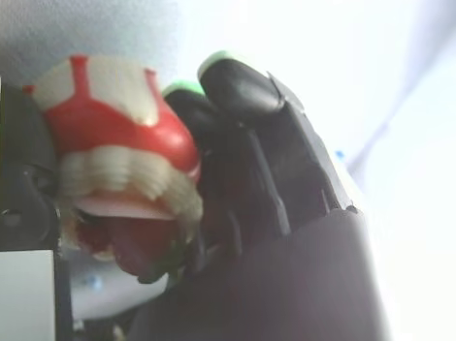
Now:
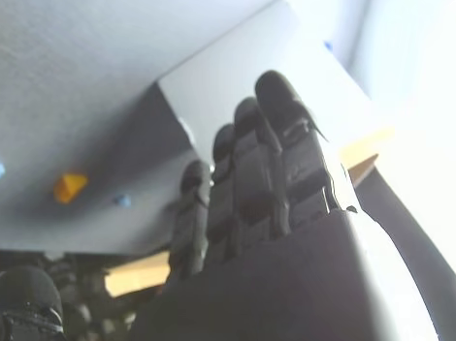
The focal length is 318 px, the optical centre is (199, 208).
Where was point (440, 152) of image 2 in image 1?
[445, 272]
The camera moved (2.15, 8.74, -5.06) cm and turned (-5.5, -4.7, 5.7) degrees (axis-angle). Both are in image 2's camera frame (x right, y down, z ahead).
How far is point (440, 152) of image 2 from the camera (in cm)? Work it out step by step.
In image 1: (445, 272)
Lens distortion: small
With the camera's turn undone = (445, 272) rotated by (5.5, 4.7, -5.7) degrees = (490, 217)
Disparity in y = 217 - 152 = 65 px
Pixels from centre = 217 - 208 = 9 px
Depth = (focal length × move down - pixels from centre × move ahead) / disparity = (318 × 8.74 - 9 × (-5.06)) / 65 = (2779.32 - (-45.54)) / 65 = 2824.86 / 65 = 43.5 cm
